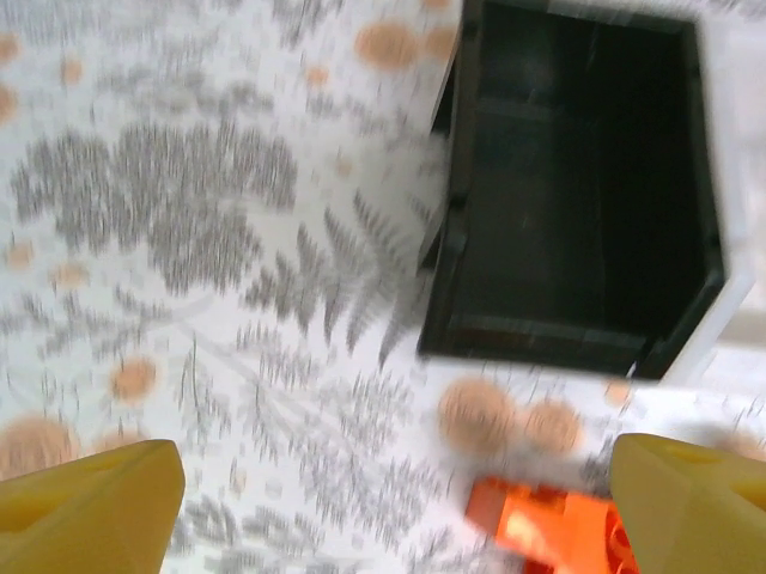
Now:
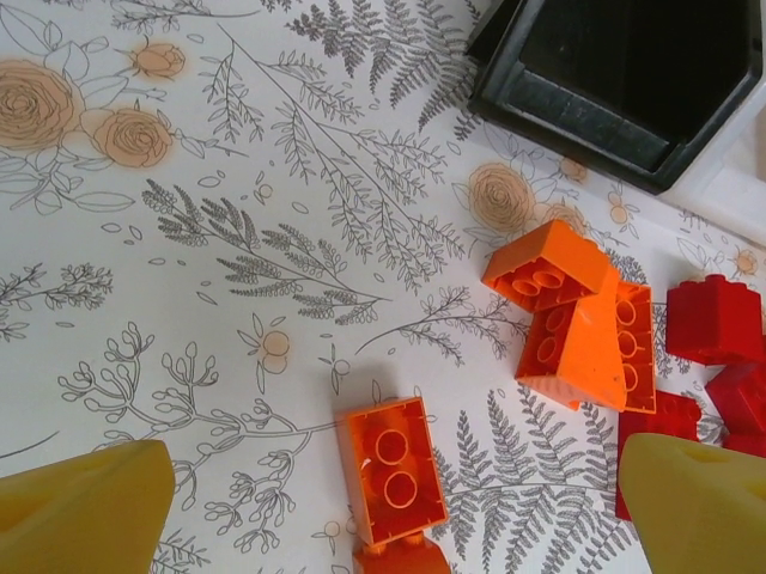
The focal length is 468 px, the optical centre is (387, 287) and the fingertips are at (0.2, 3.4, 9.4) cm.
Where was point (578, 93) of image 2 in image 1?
[528, 319]
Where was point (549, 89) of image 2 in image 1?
[494, 325]
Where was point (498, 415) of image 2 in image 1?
out of view
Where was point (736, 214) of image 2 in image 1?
[753, 385]
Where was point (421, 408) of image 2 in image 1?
out of view
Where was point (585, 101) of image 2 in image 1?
[537, 325]
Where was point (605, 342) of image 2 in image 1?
out of view
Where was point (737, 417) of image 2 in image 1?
out of view
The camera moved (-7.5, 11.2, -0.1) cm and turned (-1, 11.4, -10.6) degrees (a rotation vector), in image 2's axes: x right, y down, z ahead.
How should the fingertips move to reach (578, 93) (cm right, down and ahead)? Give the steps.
Same point in image 1: (528, 319)
Lens distortion: small
With the camera's turn undone = (528, 319) rotated by (1, -11.4, 10.6) degrees = (424, 326)
Shift in y = 326 - 93 = 233 px
Pixels from centre = 326 - 287 = 39 px
Depth = (focal length × move down - pixels from centre × move ahead) / shift = (468 × 11.2 - 39 × (-0.1)) / 233 = (5241.6 - (-3.9)) / 233 = 5245.5 / 233 = 22.5 cm
Right of the camera = (x - centre x) × depth / focal length = (578 - 387) × 22.5 / 468 = 9.2 cm
Down from the camera = (y - centre y) × depth / focal length = (93 - 287) × 22.5 / 468 = -9.3 cm
Offset = (right, down, depth) - fingertips = (9.2, -9.3, 22.5) - (0.2, 3.4, 9.4) = (9.0, -12.7, 13.1) cm
Would closing now pinch that exact spot? no
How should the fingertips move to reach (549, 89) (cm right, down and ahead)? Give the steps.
Same point in image 1: (494, 325)
Lens distortion: small
With the camera's turn undone = (494, 325) rotated by (1, -11.4, 10.6) degrees = (392, 326)
Shift in y = 326 - 89 = 237 px
Pixels from centre = 326 - 287 = 39 px
Depth = (focal length × move down - pixels from centre × move ahead) / shift = (468 × 11.2 - 39 × (-0.1)) / 237 = (5241.6 - (-3.9)) / 237 = 5245.5 / 237 = 22.1 cm
Right of the camera ≈ 7.8 cm
Down from the camera ≈ -9.5 cm
Offset = (right, down, depth) - fingertips = (7.8, -9.5, 22.1) - (0.2, 3.4, 9.4) = (7.6, -12.9, 12.7) cm
Would closing now pinch that exact spot? no
